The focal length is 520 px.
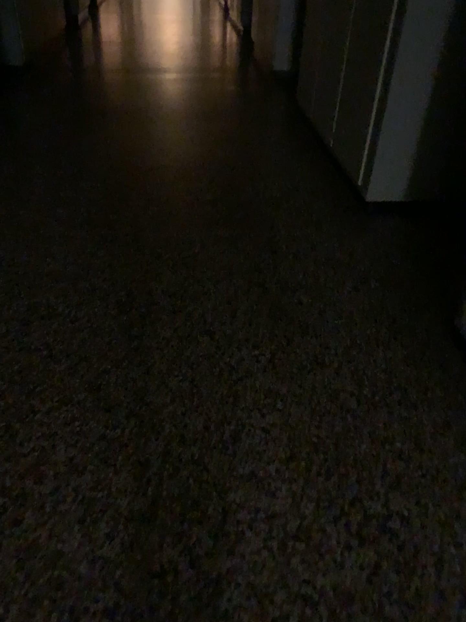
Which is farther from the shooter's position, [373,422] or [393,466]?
[373,422]

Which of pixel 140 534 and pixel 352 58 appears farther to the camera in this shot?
pixel 352 58

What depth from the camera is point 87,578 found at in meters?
1.28

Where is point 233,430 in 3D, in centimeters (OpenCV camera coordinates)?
(0, 41, 168)

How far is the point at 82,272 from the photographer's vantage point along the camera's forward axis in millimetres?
2402

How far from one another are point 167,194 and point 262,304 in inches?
49.0

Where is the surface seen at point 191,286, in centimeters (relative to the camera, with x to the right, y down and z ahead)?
(-18, -8, 234)

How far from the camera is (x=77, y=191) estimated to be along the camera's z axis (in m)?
3.14

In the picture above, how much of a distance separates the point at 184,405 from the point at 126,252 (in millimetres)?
1071

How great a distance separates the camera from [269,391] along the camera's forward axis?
183cm

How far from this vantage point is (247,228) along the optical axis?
283 centimetres

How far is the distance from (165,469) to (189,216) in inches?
66.9

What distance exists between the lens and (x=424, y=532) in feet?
4.65

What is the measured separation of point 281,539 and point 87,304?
1.28m

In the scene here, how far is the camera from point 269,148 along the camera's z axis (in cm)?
392

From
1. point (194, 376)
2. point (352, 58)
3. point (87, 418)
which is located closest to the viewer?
point (87, 418)

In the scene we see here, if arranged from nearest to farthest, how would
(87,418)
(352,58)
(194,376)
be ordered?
(87,418), (194,376), (352,58)

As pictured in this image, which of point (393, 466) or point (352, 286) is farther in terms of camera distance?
point (352, 286)

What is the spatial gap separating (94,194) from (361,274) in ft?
5.48

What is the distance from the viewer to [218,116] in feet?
14.9

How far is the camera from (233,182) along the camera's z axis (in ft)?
11.0

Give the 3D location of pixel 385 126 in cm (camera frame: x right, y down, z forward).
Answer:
(81, -93, 271)

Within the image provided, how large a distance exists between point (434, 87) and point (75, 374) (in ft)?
7.20
